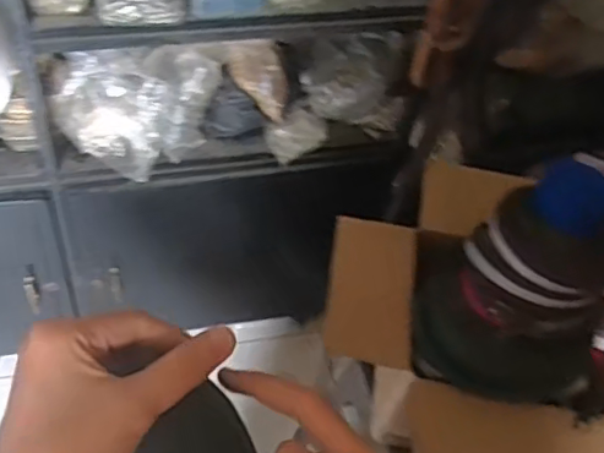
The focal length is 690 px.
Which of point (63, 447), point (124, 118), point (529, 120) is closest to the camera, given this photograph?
point (63, 447)

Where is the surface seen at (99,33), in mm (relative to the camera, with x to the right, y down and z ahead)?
(-257, -245, 843)

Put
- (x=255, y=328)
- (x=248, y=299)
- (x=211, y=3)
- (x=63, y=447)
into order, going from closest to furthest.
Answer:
(x=63, y=447)
(x=211, y=3)
(x=255, y=328)
(x=248, y=299)

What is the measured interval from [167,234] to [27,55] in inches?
40.54

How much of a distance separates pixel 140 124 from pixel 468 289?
49.0 cm

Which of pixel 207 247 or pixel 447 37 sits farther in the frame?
pixel 207 247

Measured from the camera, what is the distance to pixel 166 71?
0.97 m

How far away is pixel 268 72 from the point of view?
1.00 meters

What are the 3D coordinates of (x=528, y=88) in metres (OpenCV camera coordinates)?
(0.386, -0.237, 1.190)

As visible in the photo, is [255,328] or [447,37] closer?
[447,37]

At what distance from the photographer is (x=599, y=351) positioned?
35.23 inches

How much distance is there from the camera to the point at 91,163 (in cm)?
99.9

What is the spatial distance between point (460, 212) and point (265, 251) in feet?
2.87

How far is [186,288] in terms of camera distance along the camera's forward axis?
1817mm

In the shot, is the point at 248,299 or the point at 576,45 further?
the point at 248,299

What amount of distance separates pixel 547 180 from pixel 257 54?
1.490 ft

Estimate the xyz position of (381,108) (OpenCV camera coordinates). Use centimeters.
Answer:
(12.4, -18.7, 108.1)

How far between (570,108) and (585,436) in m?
0.57

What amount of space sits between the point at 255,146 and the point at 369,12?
0.912 feet

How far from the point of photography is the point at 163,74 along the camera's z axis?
966mm

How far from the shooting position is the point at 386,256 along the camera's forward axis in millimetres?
945

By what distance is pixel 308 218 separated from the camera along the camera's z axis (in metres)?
1.70

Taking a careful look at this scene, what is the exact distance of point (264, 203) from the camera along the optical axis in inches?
68.98
